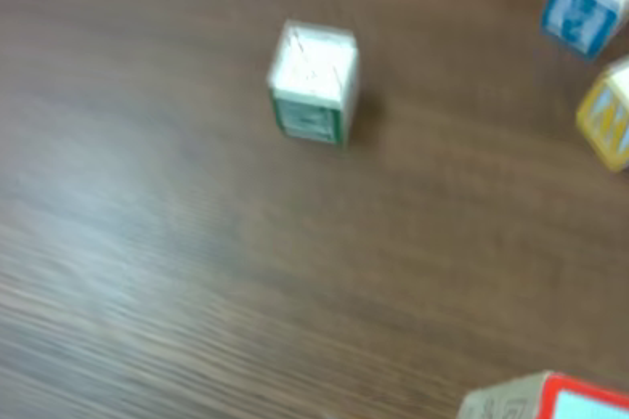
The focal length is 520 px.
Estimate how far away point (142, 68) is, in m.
0.25
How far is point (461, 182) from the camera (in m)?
0.22
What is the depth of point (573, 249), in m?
0.21
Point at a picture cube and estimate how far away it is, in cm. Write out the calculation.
Pixel: (315, 71)
Edges: (304, 136), (322, 27)
Size in pixels = √((322 − 304)² + (136 − 27)²) = 110 px
True size ≈ 4.4 cm
Distance from the camera = focal length × true size / size in pixels = 520 × 4.4 / 110 = 20.8 cm
